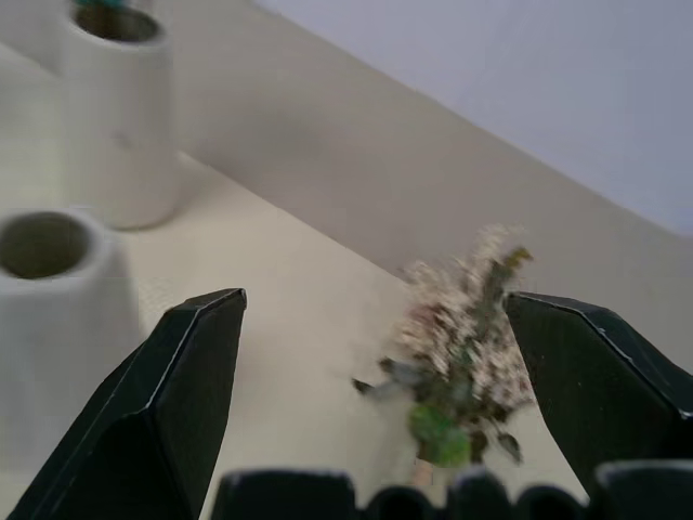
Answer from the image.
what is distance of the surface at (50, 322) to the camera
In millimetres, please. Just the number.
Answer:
140
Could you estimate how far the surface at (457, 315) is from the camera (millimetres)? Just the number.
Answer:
322
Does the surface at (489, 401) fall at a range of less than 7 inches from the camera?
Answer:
No
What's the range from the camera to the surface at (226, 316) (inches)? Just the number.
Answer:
3.5
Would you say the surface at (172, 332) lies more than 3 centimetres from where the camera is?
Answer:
Yes
